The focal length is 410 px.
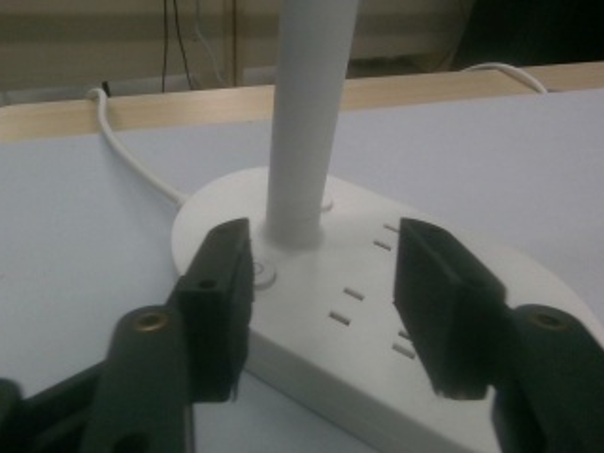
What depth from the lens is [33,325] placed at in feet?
0.54

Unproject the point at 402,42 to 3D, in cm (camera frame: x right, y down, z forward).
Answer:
(40.3, -73.7, 164.7)

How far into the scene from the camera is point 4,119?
31.5 cm

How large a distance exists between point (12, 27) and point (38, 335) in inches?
50.55

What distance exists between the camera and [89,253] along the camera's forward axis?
7.65 inches

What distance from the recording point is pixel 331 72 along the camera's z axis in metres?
0.12

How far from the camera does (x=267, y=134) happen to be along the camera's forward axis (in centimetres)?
29.1

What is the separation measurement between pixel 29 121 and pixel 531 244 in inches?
14.53

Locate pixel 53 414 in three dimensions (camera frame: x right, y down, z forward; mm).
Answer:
(-38, 29, 60)

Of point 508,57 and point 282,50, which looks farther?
point 508,57

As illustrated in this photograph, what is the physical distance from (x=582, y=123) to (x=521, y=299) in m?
0.27

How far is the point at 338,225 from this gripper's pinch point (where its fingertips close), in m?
0.07

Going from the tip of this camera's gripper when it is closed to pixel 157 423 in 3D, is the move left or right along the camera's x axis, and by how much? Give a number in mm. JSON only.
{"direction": "left", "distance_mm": 23}

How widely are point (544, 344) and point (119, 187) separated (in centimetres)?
22.4

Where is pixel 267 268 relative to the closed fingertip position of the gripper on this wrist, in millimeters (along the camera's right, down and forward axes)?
(-19, 10, 44)

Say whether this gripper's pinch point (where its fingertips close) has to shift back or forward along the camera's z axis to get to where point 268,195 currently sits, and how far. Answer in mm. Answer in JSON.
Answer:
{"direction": "forward", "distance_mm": 45}

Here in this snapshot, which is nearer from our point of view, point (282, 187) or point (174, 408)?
point (174, 408)

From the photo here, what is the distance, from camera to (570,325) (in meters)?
0.07

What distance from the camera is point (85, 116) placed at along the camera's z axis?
12.93 inches

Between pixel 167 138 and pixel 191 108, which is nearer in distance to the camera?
pixel 167 138

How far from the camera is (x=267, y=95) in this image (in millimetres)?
388

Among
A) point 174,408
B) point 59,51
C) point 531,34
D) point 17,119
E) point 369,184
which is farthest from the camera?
point 531,34

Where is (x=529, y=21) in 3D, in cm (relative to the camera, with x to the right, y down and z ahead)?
(70.0, -63.2, 128.2)

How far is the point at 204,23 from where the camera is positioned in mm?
1223

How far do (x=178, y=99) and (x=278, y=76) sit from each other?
0.27 metres

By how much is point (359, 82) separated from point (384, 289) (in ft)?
1.07

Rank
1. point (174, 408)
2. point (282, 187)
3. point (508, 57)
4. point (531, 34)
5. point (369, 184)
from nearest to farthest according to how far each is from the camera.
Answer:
1. point (174, 408)
2. point (282, 187)
3. point (369, 184)
4. point (531, 34)
5. point (508, 57)
